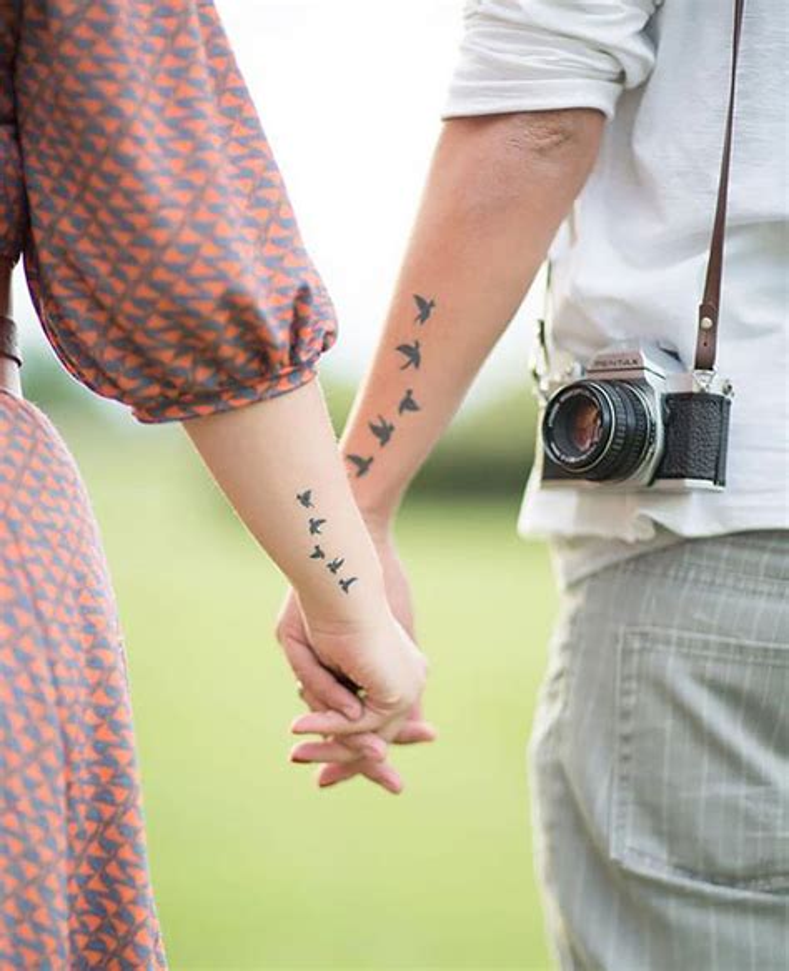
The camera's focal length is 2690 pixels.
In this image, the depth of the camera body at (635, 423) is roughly 68.1 inches.
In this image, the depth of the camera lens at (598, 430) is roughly 68.0 inches.
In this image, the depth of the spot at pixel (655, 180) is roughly 68.1 inches.
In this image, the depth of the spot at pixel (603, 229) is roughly 69.2 inches.
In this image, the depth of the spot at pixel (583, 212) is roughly 69.8 inches.
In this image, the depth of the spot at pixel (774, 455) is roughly 67.1 inches.
